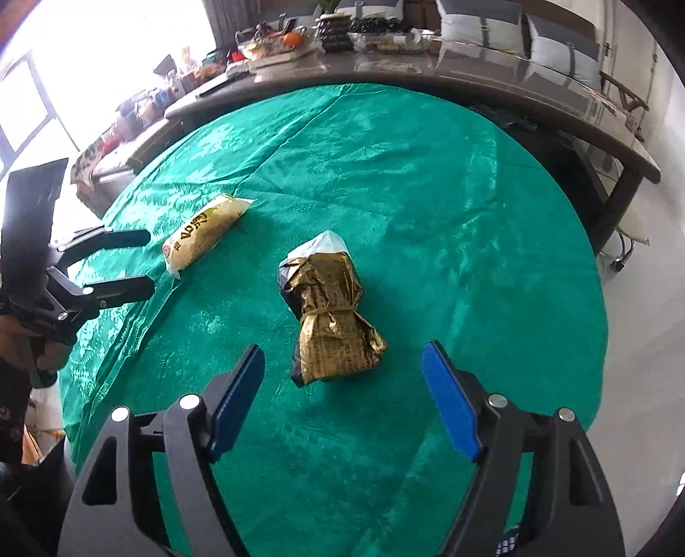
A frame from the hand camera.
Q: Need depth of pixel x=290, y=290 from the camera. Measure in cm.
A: It's roughly 14.7 centimetres from the lens.
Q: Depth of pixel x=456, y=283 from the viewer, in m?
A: Pixel x=456, y=283 sits about 0.164 metres away.
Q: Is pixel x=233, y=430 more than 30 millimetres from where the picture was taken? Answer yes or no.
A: Yes.
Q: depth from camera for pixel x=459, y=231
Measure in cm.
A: Close to 18.6 centimetres.
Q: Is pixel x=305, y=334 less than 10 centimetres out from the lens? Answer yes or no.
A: No.
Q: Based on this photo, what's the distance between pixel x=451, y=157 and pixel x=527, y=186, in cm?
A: That's roughly 8.6 centimetres.
